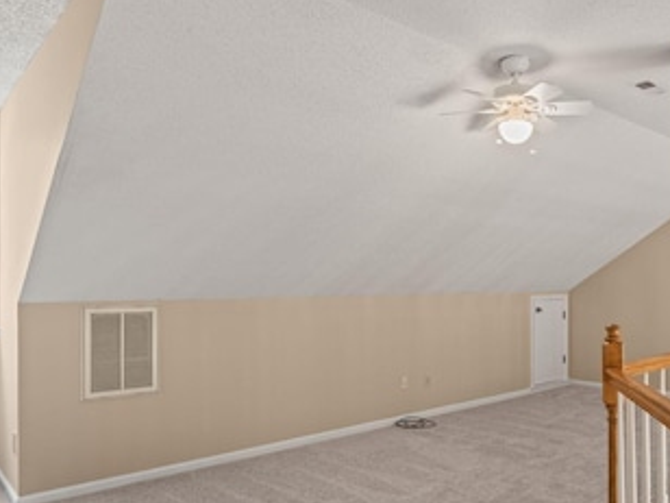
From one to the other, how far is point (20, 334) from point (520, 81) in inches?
143

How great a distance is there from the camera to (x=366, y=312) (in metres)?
5.89

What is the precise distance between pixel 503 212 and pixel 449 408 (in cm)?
239

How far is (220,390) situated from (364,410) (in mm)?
1439

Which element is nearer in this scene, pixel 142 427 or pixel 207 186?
pixel 207 186

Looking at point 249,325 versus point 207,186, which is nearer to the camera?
point 207,186

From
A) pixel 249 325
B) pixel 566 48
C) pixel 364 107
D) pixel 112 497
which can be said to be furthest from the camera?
pixel 249 325

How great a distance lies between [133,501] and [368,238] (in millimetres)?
2525

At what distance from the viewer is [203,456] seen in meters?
4.93

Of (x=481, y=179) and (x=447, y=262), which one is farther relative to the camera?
(x=447, y=262)

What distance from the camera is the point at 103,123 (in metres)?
3.30

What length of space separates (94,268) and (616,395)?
136 inches

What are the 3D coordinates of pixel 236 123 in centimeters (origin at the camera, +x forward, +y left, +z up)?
(351, 49, 70)

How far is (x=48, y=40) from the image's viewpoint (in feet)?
12.2

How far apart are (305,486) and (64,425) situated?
1.68 meters

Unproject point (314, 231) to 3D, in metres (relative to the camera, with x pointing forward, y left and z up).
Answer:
(4.71, 0.11, 0.14)

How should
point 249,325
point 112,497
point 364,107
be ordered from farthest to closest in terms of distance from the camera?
point 249,325, point 112,497, point 364,107

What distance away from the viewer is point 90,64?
2.99 metres

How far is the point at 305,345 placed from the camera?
5491mm

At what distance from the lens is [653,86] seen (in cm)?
342

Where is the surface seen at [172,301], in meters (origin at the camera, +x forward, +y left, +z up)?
(4.95, 1.18, -0.41)

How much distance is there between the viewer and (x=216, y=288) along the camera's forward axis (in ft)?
16.3

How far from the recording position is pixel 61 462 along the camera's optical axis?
14.7ft
